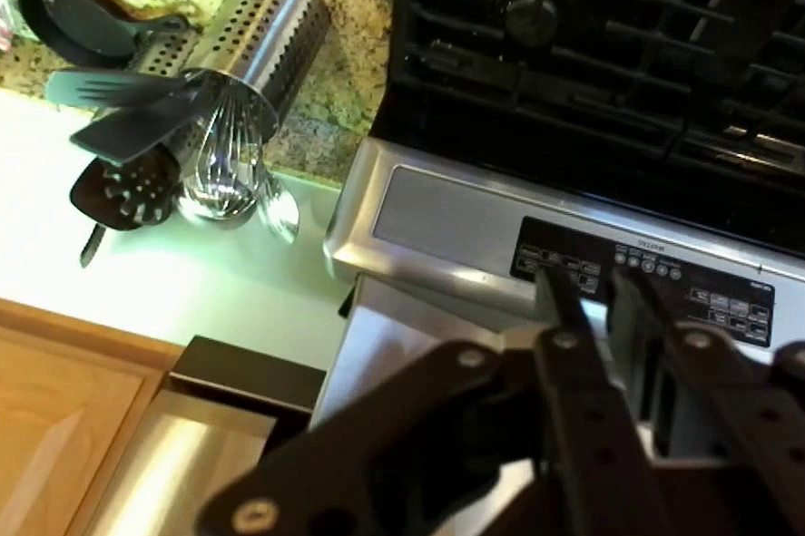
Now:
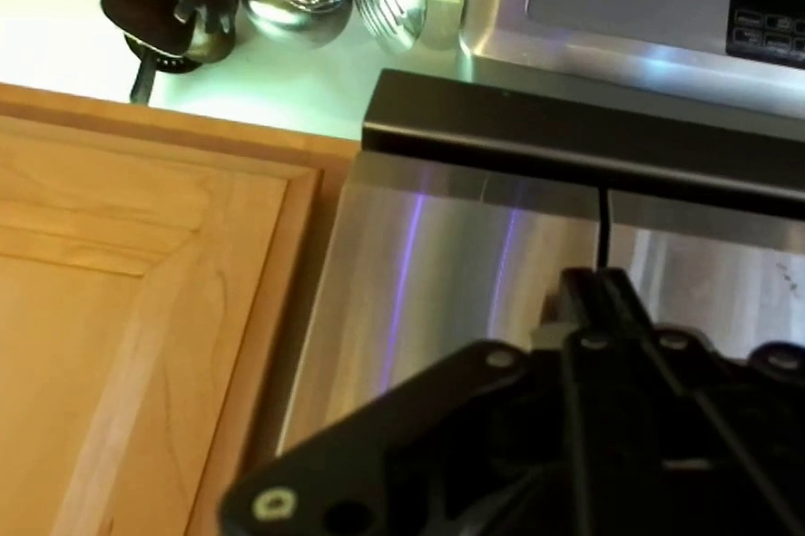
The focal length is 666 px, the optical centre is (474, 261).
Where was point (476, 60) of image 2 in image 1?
[334, 261]
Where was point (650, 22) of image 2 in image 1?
[460, 247]
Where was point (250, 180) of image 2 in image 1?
[121, 376]
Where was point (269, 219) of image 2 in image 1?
[127, 402]
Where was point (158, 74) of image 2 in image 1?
[108, 231]
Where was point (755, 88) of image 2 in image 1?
[526, 301]
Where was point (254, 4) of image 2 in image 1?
[183, 200]
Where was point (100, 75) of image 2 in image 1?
[63, 224]
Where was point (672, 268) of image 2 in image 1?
hidden
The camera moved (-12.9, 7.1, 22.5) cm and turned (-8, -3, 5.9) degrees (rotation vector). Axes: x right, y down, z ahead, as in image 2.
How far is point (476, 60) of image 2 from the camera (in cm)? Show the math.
Match in image 1: (334, 261)
Lens distortion: small
Corrected for the turn = (334, 261) rotated by (8, 3, -5.9) degrees = (365, 181)
Parallax in y = 181 - 60 = 121 px
Pixels from centre = 181 - 261 = -80 px
Depth = (focal length * move down - pixels from centre * move ahead) / parallax = (666 * 7.1 - (-80) * 22.5) / 121 = (4728.6 - (-1800)) / 121 = 6528.6 / 121 = 54.0 cm
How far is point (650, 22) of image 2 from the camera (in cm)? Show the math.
Match in image 1: (460, 247)
Lens distortion: small
Corrected for the turn = (460, 247) rotated by (8, 3, -5.9) degrees = (489, 153)
Parallax in x = 489 - 650 = -161 px
Pixels from centre = 489 - 474 = 15 px
Depth = (focal length * move right - pixels from centre * move ahead) / parallax = (666 * (-12.9) - 15 * 22.5) / (-161) = (-8591.4 - 337.5) / (-161) = -8928.9 / (-161) = 55.5 cm
